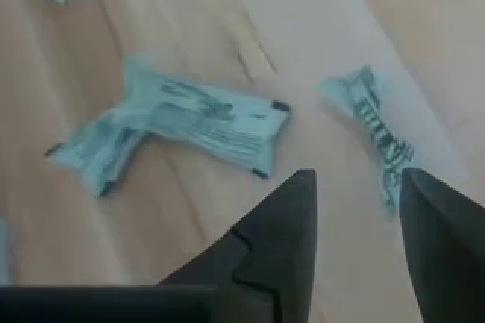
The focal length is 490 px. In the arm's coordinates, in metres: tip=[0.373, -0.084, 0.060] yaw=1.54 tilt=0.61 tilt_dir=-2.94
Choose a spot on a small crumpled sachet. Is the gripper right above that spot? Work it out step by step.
Small crumpled sachet: at (373, 116)
Where the gripper would land: (373, 200)
Offset right in the image ≈ 0.001 m
Offset up in the image ≈ 0.026 m
Image right, in the arm's axes = (cos(yaw), sin(yaw)) = (cos(1.54), sin(1.54)) = (0.031, 1.000)
Image up, in the arm's axes = (-sin(yaw), cos(yaw)) = (-1.000, 0.031)
Move = offset right × image right + offset up × image up = 0.001 × (0.031, 1.000) + 0.026 × (-1.000, 0.031) = (-0.026, 0.002) m
New position = tip + move = (0.373, -0.084) + (-0.026, 0.002) = (0.347, -0.082) m
Length of the move = √((-0.026)² + 0.002²) = 0.026 m
Lined up (within 0.02 m)? 0.026 ≥ 0.02, so no
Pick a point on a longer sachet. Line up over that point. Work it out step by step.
Longer sachet: at (167, 123)
Where the gripper would land: (373, 200)
Offset right in the image ≈ -0.073 m
Offset up in the image ≈ 0.026 m
Image right, in the arm's axes = (cos(yaw), sin(yaw)) = (cos(1.54), sin(1.54)) = (0.031, 1.000)
Image up, in the arm's axes = (-sin(yaw), cos(yaw)) = (-1.000, 0.031)
Move = offset right × image right + offset up × image up = -0.073 × (0.031, 1.000) + 0.026 × (-1.000, 0.031) = (-0.028, -0.072) m
New position = tip + move = (0.373, -0.084) + (-0.028, -0.072) = (0.345, -0.156) m
Length of the move = √((-0.028)² + (-0.072)²) = 0.077 m
Lined up already (within 0.02 m)? 0.077 ≥ 0.02, so no
